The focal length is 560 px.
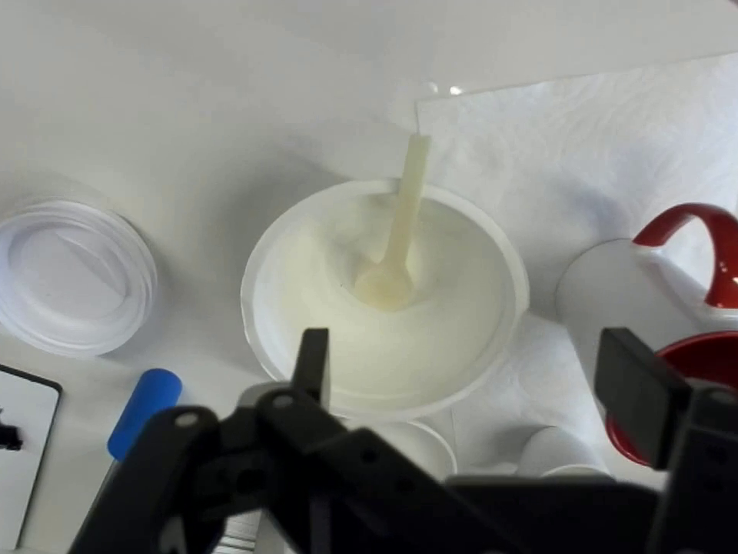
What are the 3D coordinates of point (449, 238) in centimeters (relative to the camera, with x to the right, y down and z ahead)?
(4.7, -2.2, 33.3)

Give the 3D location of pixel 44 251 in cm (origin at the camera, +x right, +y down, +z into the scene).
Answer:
(-18.6, -1.4, 32.1)

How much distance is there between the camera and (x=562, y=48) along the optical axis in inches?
11.33

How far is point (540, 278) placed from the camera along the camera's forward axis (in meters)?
0.356

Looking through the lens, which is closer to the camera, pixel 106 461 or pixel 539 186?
pixel 539 186

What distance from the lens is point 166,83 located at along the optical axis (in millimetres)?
294

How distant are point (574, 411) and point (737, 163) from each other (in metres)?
0.196

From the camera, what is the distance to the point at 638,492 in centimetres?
9.5

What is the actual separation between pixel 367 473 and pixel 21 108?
0.305 metres

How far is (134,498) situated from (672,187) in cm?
32.9

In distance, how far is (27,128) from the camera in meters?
0.304

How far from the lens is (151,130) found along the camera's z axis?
12.04 inches

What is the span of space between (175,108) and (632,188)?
0.847 feet

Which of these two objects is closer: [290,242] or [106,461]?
[290,242]

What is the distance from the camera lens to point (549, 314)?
14.58 inches

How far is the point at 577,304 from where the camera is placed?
33.2 cm

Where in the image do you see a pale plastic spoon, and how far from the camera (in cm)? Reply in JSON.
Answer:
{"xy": [403, 230], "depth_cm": 33.6}

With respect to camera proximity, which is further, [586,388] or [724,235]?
[586,388]
